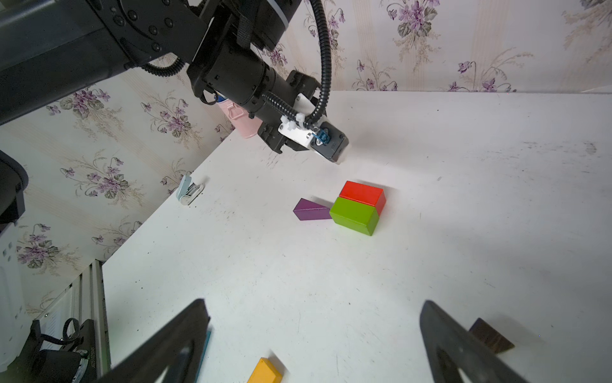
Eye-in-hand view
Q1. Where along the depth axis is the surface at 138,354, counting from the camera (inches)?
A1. 2.5

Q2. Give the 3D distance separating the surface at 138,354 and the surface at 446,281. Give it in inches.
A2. 10.6

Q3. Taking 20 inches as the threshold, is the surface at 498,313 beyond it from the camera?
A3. nope

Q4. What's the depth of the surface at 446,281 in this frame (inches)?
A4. 9.3

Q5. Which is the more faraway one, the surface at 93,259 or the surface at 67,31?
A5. surface at 93,259

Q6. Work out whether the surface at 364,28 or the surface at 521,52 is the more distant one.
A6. surface at 364,28

